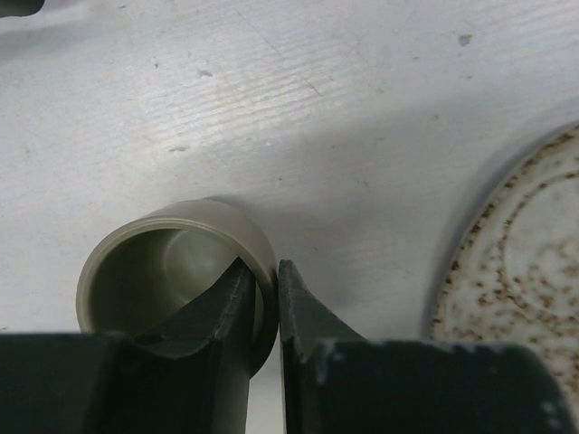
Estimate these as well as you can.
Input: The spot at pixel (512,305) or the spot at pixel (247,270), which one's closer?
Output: That would be the spot at pixel (247,270).
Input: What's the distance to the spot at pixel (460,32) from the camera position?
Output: About 0.157 m.
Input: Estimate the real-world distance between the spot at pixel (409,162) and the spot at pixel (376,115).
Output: Best guess: 0.024 m.
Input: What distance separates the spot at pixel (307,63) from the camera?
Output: It's 0.162 m away.
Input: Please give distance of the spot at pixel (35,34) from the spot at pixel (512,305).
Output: Close to 0.239 m.
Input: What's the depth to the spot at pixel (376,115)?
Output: The spot at pixel (376,115) sits about 0.165 m away.
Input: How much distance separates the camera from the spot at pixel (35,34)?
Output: 0.164 m, roughly.
